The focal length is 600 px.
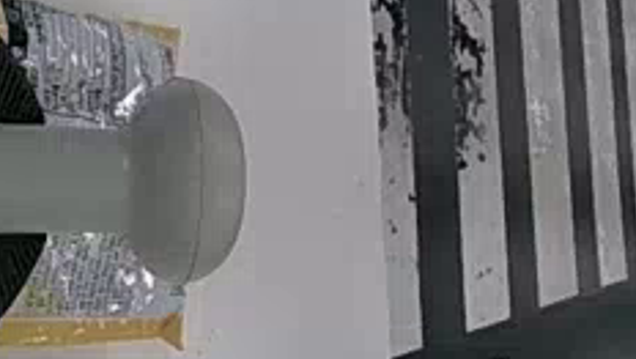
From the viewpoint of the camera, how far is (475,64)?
256.3 centimetres

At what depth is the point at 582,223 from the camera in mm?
3465

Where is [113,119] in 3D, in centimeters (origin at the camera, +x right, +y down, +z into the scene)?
(-10.0, -3.0, 28.0)

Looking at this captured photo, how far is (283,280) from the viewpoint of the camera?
1.489ft

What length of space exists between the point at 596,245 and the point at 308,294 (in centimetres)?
353.8

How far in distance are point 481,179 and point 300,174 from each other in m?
2.158

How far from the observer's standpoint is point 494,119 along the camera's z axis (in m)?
2.670

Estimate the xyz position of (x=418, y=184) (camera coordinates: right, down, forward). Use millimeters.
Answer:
(337, 19, 2139)

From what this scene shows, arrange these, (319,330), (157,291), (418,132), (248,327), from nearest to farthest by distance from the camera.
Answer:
(157,291) < (248,327) < (319,330) < (418,132)

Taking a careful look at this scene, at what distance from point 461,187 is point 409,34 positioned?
0.634m

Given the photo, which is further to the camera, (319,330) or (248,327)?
(319,330)

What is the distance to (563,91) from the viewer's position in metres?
3.381

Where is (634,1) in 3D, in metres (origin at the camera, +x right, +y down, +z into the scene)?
(2.333, -1.336, 4.793)

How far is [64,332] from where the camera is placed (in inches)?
10.30

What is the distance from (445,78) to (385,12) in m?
0.436

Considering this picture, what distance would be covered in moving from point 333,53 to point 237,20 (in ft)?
0.377

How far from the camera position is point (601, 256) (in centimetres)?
371.2

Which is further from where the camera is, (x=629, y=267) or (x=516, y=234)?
(x=629, y=267)

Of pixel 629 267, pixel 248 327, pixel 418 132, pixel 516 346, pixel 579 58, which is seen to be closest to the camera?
pixel 248 327

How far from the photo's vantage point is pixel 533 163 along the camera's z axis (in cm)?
298.5

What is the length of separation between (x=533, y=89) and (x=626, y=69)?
1809mm

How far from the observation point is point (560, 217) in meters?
3.218

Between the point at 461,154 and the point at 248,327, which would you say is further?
the point at 461,154
